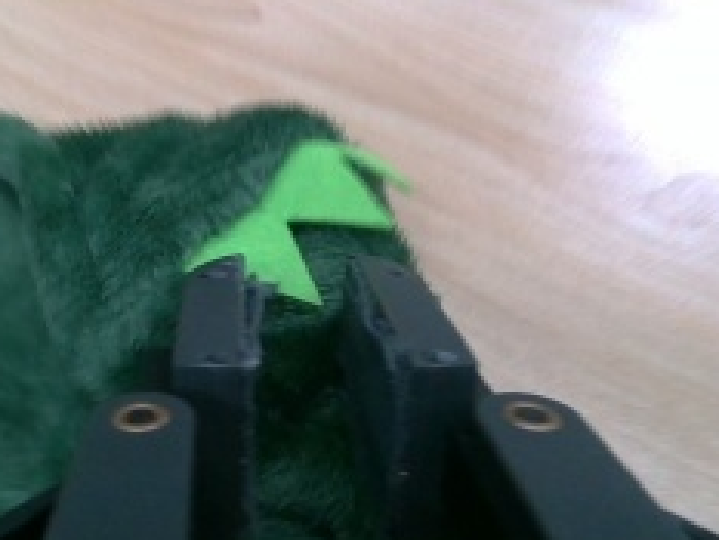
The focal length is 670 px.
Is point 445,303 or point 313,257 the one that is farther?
point 445,303

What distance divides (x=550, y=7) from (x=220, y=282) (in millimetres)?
130

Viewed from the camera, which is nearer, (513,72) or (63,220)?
(63,220)

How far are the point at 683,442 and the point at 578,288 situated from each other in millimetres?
32

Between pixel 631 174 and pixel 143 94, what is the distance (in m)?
0.109

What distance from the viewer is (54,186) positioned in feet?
0.330

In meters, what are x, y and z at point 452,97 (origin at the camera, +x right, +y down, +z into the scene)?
(0.020, -0.040, 0.160)

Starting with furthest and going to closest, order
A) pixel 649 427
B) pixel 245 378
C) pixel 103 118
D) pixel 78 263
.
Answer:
pixel 103 118 → pixel 649 427 → pixel 78 263 → pixel 245 378

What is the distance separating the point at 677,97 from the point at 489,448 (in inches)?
5.00

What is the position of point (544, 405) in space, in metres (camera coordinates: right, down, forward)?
(0.019, 0.014, 0.075)

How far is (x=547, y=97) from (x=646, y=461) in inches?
3.23

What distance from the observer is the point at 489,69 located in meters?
0.165

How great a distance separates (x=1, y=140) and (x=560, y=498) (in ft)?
0.329

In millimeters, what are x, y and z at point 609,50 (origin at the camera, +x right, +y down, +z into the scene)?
(58, -52, 171)

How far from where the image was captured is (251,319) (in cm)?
8.1

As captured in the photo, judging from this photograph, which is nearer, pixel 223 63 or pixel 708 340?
pixel 708 340

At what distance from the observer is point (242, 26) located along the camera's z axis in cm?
16.6

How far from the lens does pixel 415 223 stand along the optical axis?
142 mm

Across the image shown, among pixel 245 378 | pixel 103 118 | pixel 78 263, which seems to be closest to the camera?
pixel 245 378

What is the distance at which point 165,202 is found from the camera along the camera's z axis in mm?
96

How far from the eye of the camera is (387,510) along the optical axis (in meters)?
0.077

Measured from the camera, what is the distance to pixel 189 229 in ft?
0.307

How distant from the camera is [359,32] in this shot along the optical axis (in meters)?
0.168
